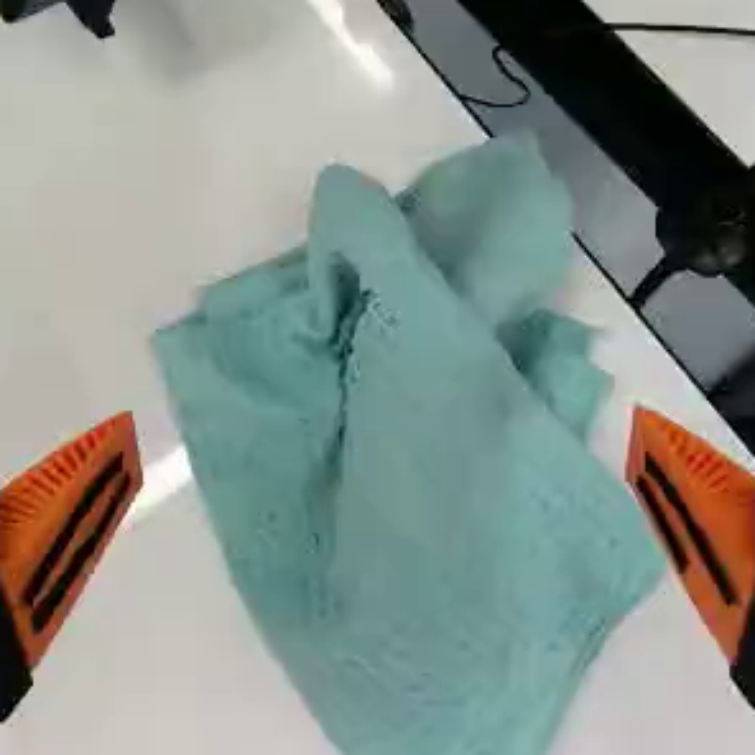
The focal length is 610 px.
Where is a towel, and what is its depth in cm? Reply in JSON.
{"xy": [386, 401], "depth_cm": 21.9}
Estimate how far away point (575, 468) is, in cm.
23.6
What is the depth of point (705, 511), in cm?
13.3
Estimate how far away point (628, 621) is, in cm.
24.7
